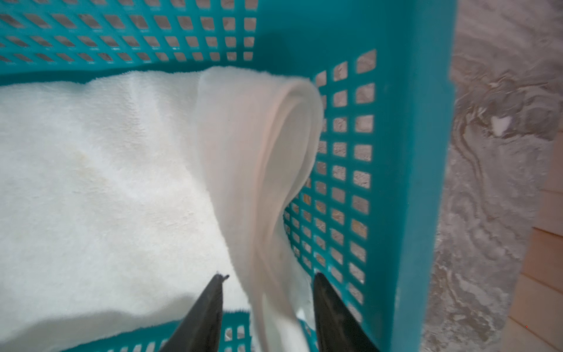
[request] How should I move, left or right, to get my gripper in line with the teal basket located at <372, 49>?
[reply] right
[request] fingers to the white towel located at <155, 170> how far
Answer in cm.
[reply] 9.8
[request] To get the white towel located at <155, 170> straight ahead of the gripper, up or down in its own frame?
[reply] up
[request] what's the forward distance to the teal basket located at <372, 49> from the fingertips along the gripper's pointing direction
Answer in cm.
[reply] 1.9
